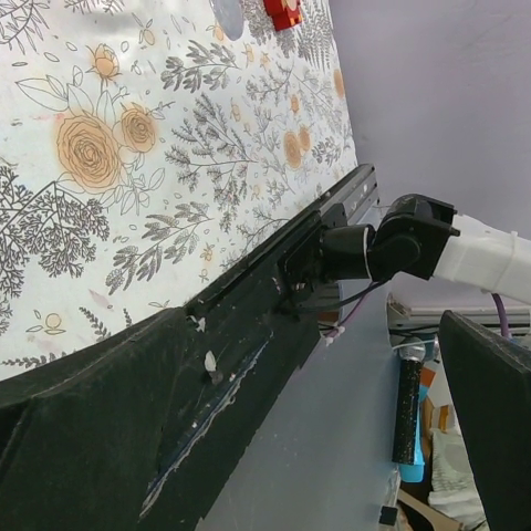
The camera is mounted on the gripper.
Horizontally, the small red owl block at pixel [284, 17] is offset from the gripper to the left.
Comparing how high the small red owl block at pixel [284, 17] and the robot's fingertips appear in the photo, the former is higher.
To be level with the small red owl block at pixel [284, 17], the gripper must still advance 38.9 centimetres.
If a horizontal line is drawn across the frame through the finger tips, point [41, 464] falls below it.
